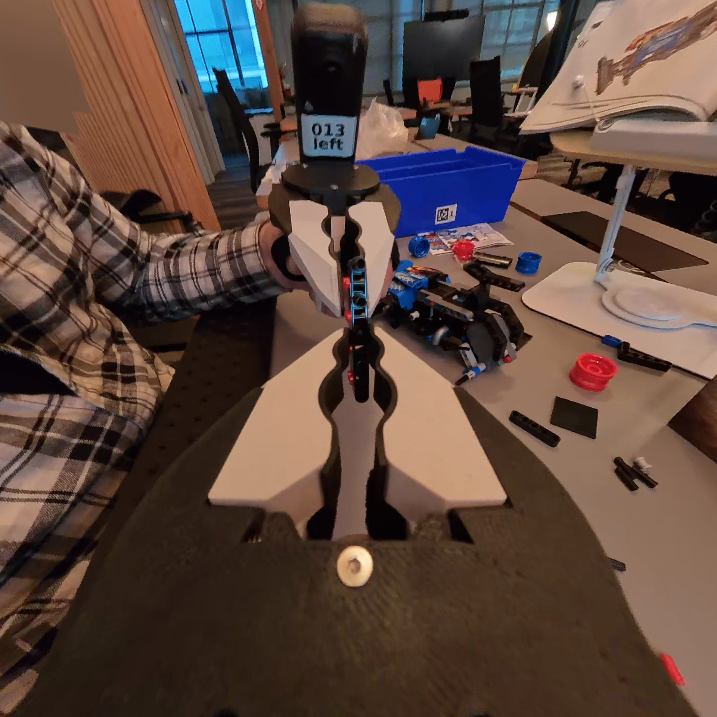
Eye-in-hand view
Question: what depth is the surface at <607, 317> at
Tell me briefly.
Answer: It's roughly 34.7 cm from the lens.

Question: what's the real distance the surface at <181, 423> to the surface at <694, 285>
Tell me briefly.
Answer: Around 61.8 cm, point to point.

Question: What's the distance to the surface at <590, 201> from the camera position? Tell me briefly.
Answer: 65.2 cm, roughly.

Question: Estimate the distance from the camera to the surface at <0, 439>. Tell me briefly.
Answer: 16.4 cm, roughly.

